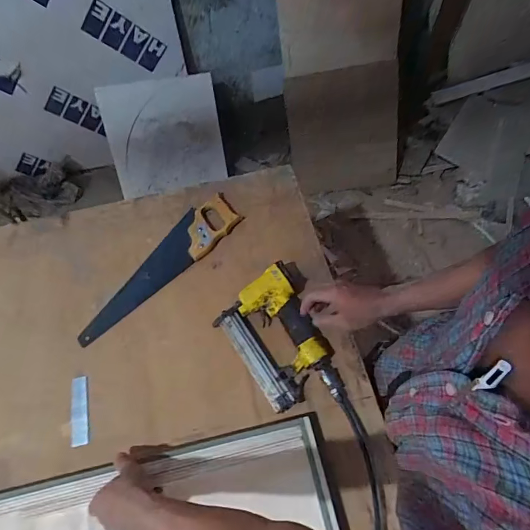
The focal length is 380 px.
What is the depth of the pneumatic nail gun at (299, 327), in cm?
68.9
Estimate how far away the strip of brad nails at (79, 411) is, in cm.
68.1
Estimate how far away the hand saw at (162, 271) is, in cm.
79.2
